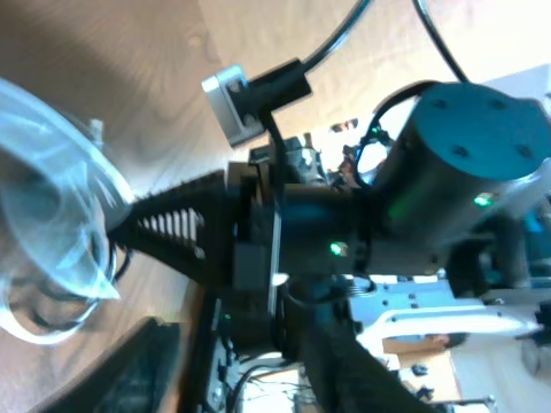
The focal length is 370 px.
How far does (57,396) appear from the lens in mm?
223

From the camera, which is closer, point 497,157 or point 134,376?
point 134,376

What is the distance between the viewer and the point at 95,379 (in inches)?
2.40

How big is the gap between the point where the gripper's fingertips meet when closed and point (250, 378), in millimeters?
379

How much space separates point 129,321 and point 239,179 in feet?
0.60

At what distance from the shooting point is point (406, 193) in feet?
0.56

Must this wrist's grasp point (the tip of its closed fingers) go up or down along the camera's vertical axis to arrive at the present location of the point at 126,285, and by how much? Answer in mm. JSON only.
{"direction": "down", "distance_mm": 36}

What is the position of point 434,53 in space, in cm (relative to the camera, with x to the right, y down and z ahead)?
(33.3, -32.4, 81.4)

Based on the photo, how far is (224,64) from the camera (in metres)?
0.82

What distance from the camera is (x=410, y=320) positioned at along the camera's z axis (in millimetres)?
385

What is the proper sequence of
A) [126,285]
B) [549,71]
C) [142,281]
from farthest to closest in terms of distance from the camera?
[549,71], [142,281], [126,285]

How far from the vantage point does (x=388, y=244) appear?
205 mm

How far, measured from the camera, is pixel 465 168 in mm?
143

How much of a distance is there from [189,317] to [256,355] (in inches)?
3.41

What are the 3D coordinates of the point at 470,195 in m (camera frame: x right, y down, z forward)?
(0.075, -0.004, 0.152)

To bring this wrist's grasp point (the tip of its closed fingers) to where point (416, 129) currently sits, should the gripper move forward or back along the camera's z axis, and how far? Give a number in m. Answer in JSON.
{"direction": "forward", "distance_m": 0.058}

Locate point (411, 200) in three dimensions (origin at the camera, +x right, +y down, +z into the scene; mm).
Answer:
(60, -3, 171)

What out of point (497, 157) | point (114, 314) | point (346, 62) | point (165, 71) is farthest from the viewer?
point (346, 62)

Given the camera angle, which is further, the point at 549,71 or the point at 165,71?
the point at 549,71

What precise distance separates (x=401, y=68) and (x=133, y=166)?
2.201ft

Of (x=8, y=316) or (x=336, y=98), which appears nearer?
(x=8, y=316)

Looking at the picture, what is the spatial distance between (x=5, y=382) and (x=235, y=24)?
2.459ft

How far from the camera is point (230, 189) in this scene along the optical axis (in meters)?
0.20

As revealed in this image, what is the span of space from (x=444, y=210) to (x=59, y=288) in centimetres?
24.1

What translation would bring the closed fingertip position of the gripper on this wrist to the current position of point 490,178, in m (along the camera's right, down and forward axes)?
(0.087, -0.044, 0.047)

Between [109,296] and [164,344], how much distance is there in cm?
23.7

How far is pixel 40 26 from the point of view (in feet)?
0.93
